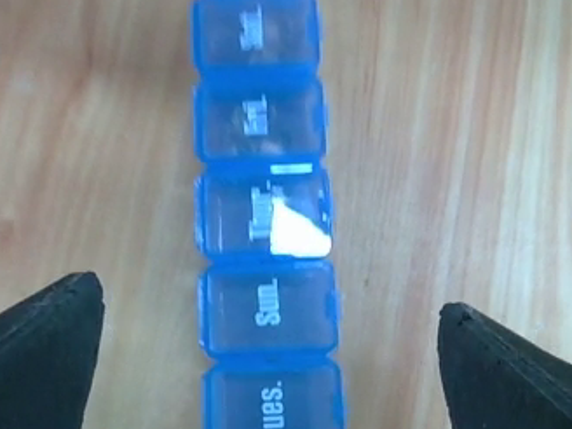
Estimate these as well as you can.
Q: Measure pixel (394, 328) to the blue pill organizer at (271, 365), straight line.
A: 4.6 cm.
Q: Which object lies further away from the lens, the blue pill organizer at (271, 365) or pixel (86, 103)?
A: Pixel (86, 103).
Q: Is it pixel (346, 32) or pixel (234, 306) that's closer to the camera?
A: Pixel (234, 306).
